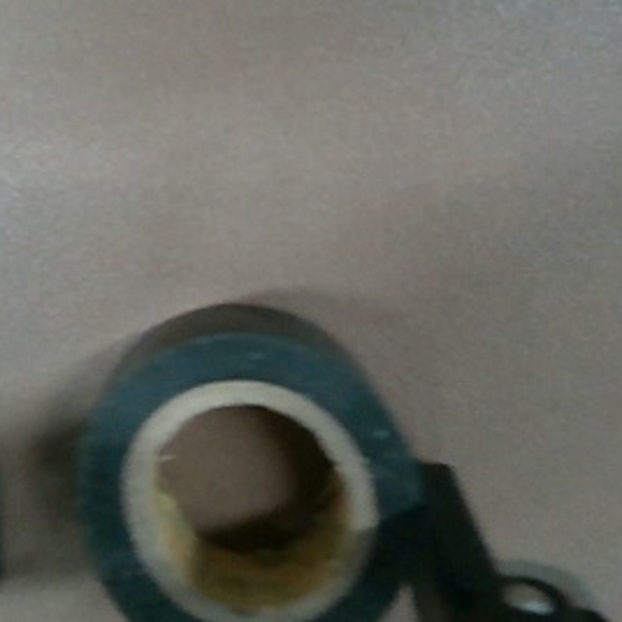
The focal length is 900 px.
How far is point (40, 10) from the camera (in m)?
0.135
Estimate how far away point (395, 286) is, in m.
0.142
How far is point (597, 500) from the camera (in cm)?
14.7
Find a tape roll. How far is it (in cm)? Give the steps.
Location: (254, 611)
Opposite edges: (104, 585), (378, 402)
Size in the image = sqrt((378 - 104)**2 + (585 - 402)**2) = 329 px
Physical size ~ 4.7 cm
Depth = focal length * physical size / size in the image = 900 * 4.7 / 329 = 12.9 cm
